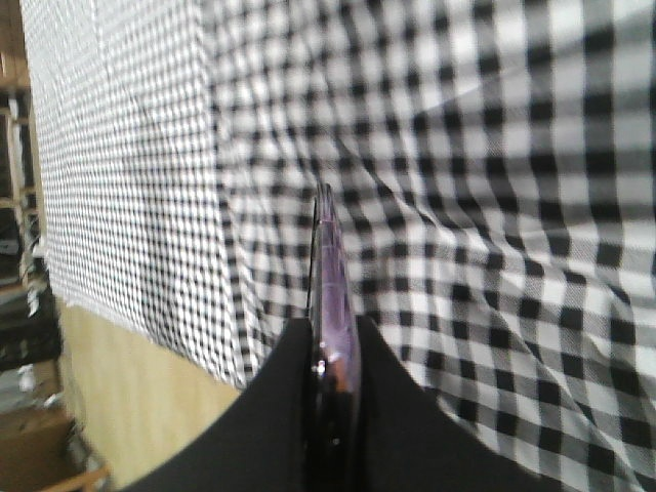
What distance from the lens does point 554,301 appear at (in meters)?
0.231

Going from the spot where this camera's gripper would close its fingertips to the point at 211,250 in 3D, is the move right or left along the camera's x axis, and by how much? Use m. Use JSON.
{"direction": "left", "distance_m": 0.141}

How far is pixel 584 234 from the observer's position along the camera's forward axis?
0.206 metres

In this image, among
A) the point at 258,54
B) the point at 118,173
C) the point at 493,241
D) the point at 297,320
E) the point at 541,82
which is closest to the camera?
the point at 297,320

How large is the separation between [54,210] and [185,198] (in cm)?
68.5

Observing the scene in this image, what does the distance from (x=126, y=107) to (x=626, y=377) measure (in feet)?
2.496

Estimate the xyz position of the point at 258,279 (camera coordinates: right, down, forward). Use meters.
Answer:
(-0.049, 0.035, 0.354)

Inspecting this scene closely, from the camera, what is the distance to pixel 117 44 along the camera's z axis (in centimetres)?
77.5

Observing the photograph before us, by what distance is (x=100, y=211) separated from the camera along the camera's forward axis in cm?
91.8

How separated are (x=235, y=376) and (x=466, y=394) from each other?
1.310 ft

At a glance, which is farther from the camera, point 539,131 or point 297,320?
point 539,131

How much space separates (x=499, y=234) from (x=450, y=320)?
0.192 feet

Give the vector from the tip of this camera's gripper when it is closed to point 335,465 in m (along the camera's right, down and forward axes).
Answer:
(0.001, 0.009, -0.037)

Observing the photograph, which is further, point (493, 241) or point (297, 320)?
point (493, 241)

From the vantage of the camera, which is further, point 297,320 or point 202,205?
point 202,205

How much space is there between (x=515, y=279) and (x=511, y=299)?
0.033 feet

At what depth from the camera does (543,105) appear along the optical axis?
0.194m

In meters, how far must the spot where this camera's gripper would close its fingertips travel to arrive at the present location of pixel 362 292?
0.186

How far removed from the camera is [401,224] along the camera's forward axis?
29.6cm

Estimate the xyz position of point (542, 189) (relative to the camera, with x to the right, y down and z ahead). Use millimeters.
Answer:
(87, -17, 209)

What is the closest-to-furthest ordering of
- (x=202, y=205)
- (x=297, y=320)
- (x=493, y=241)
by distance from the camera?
(x=297, y=320), (x=493, y=241), (x=202, y=205)

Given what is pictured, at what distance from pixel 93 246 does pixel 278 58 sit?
0.768 m

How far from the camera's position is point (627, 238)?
0.193m

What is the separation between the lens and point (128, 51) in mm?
745

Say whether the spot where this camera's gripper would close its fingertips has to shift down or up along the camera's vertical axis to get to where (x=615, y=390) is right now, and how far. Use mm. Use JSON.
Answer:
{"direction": "down", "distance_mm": 35}

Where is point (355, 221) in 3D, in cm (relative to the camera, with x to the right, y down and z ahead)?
(1.6, -0.5, 30.6)

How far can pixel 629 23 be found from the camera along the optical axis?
0.164 metres
